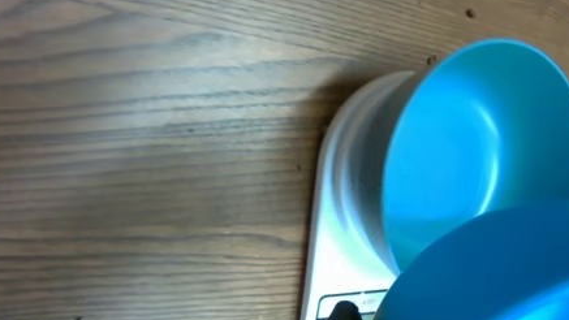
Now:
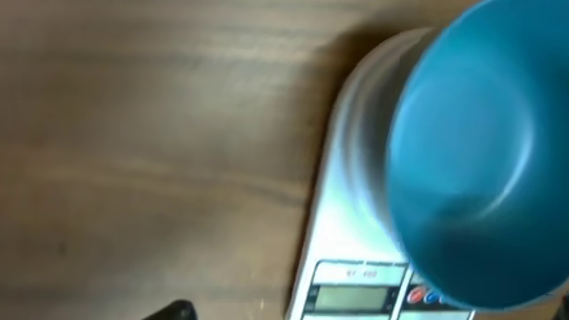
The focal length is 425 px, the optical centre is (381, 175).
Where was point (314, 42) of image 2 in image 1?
[296, 96]
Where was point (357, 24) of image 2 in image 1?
[332, 75]
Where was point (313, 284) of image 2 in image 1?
[318, 319]
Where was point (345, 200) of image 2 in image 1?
[340, 236]
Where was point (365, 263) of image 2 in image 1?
[363, 292]
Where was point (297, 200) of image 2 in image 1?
[295, 243]
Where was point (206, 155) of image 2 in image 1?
[206, 212]
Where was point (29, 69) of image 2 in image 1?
[34, 155]
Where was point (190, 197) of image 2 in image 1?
[195, 253]
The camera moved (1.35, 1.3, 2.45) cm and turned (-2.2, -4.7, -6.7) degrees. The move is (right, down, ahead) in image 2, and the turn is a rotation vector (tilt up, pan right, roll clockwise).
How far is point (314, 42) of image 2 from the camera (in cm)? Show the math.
Match in image 1: (296, 96)
Lens distortion: small
Without the rotation = (296, 96) rotated by (2.2, 4.7, 6.7) degrees = (342, 73)
Disparity in y = 73 − 42 = 31 px
Pixels from centre = 73 − 175 = -102 px
Depth = (focal length × move down − pixels from centre × move ahead) ÷ disparity = (425 × 1.3 − (-102) × 2.45) ÷ 31 = (552.5 − (-249.9)) ÷ 31 = 802.4 ÷ 31 = 25.9 cm
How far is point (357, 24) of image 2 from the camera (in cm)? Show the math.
Match in image 1: (332, 75)
Lens distortion: small
Without the rotation = (332, 75) rotated by (2.2, 4.7, 6.7) degrees = (380, 55)
Disparity in y = 55 − 24 = 31 px
Pixels from centre = 55 − 175 = -120 px
Depth = (focal length × move down − pixels from centre × move ahead) ÷ disparity = (425 × 1.3 − (-120) × 2.45) ÷ 31 = (552.5 − (-294)) ÷ 31 = 846.5 ÷ 31 = 27.3 cm
